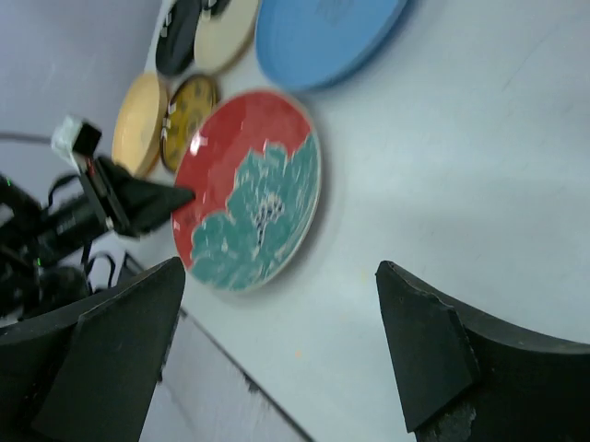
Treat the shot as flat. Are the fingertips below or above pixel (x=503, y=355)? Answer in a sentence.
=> In the shot, the fingertips are above pixel (x=503, y=355).
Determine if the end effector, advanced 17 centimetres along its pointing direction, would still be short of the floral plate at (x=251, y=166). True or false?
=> true
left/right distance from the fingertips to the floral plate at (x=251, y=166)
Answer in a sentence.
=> Taken left-right from the claw, the floral plate at (x=251, y=166) is located 4.4 centimetres to the left.
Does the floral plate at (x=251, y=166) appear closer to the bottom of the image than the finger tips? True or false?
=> False.
